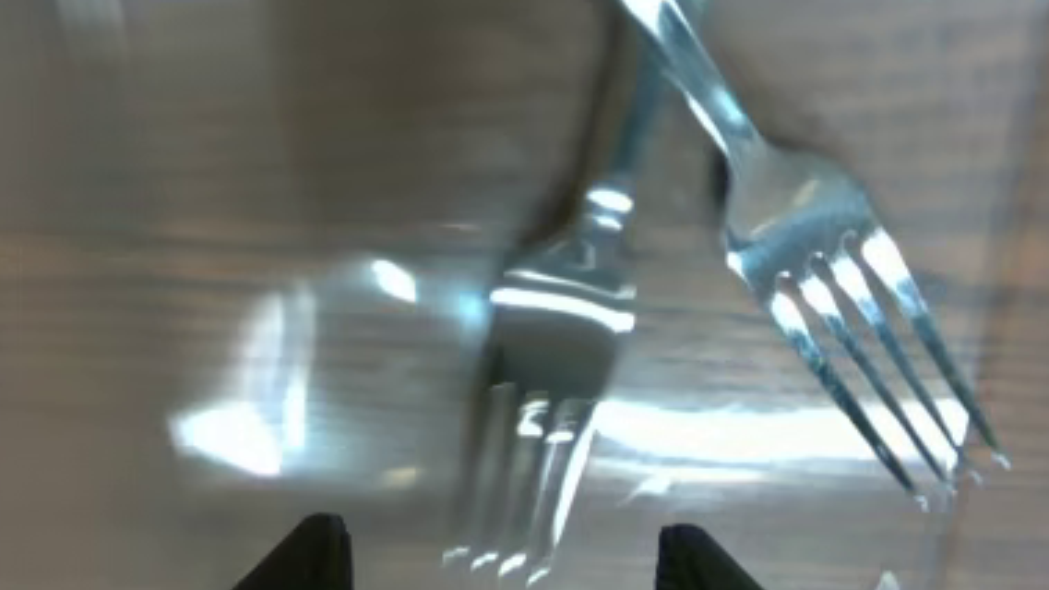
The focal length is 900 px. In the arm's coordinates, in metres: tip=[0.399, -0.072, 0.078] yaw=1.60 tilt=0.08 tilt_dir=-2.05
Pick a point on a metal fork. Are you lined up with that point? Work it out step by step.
Metal fork: pixel (563, 295)
Going straight down, the gripper lands at: (531, 249)
Offset right in the image: about 0.007 m
Offset up in the image: about -0.009 m
Image right, in the arm's axes = (cos(yaw), sin(yaw)) = (cos(1.60), sin(1.60)) = (-0.029, 1.000)
Image up, in the arm's axes = (-sin(yaw), cos(yaw)) = (-1.000, -0.029)
Move = offset right * image right + offset up * image up = 0.007 * (-0.029, 1.000) + (-0.009) * (-1.000, -0.029) = (0.009, 0.007) m
Goal = tip + move = (0.399, -0.072) + (0.009, 0.007) = (0.408, -0.065) m
Length of the move = sqrt(0.009^2 + 0.007^2) = 0.011 m
Lined up (within 0.02 m)? 0.011 < 0.02, so yes
